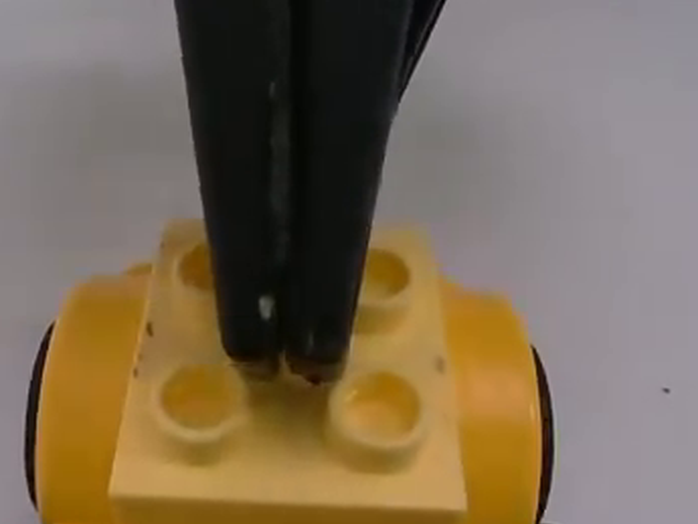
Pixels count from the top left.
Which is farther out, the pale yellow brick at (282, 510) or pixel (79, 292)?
pixel (79, 292)
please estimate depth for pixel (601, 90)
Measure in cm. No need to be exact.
approx. 19 centimeters
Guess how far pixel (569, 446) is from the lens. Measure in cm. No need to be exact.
approx. 12 centimeters
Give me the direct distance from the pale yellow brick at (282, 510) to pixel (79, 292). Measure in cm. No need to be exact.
approx. 4 centimeters
